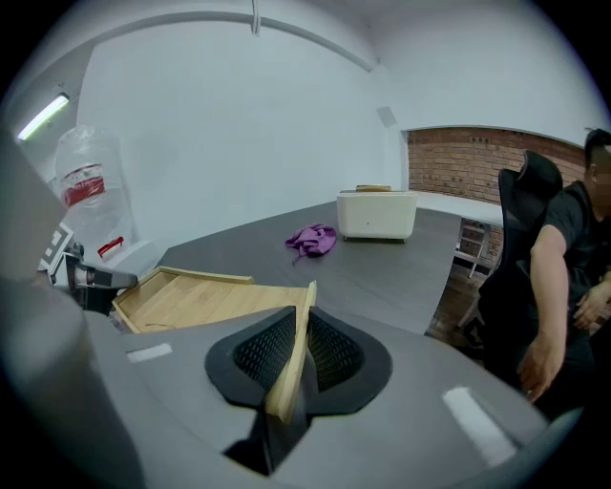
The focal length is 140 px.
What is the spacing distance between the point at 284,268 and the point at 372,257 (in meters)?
0.203

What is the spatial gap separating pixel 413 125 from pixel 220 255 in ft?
6.296

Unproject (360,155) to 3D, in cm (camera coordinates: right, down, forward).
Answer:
(47.2, -75.0, 109.3)

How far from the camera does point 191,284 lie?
167mm

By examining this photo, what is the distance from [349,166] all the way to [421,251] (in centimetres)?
98.6

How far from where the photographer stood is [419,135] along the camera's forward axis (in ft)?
3.576

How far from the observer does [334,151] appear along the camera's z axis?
36.80 inches

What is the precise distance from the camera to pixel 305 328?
0.338ft

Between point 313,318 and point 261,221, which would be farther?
point 261,221

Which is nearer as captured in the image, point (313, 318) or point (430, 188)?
point (313, 318)

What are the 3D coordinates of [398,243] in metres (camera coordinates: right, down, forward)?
(0.255, 0.003, 0.356)

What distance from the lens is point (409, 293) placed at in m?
0.199

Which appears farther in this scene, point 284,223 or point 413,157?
point 413,157

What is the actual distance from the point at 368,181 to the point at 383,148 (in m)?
0.476

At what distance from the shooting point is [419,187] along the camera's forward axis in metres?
1.326

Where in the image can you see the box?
[190,298]

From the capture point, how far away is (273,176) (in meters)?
0.754

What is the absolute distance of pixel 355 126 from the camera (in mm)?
981
